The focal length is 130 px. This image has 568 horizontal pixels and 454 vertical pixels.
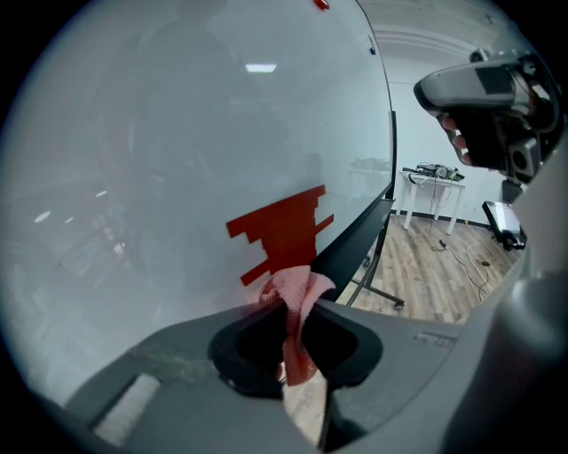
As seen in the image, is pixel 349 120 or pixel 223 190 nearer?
pixel 223 190

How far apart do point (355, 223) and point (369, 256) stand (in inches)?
44.96

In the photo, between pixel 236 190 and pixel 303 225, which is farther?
pixel 303 225

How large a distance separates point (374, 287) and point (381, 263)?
417 mm

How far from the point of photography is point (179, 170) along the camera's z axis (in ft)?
0.167

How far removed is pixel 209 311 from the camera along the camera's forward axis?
0.262ft

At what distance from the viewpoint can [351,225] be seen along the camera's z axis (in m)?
0.221

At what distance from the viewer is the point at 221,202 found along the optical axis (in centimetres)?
7.0

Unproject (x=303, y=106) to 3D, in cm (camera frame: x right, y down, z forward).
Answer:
(1.4, -10.4, 8.8)

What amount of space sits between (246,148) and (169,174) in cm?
4.4

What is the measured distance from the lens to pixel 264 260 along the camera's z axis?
0.341ft

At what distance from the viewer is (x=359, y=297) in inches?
34.69

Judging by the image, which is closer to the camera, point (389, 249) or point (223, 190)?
point (223, 190)

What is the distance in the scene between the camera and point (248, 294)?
0.101 m

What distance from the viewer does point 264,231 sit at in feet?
0.317

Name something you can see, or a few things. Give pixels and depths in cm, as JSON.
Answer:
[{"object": "pink cloth", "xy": [297, 301], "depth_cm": 9.2}]

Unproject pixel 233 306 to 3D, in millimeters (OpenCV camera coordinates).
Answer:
(-42, 60, 94)

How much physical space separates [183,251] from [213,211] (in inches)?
1.09
